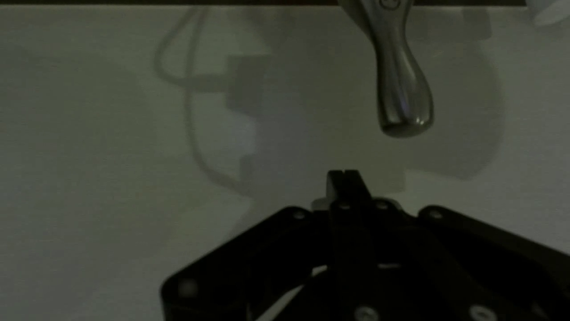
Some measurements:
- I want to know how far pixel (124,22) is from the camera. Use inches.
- The distance from the camera to pixel (124,22) is 10.7 in.
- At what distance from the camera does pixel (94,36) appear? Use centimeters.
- In this image, the depth of pixel (94,36) is roughly 26.9 cm.
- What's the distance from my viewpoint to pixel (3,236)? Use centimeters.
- Relative to the camera, pixel (3,236) sits at a depth of 25.0 cm.
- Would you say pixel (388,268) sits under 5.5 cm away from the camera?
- No.
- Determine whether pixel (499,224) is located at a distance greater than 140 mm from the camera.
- Yes.
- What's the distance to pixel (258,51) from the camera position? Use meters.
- Along the camera's viewing axis, pixel (258,51) is 0.278 m out.
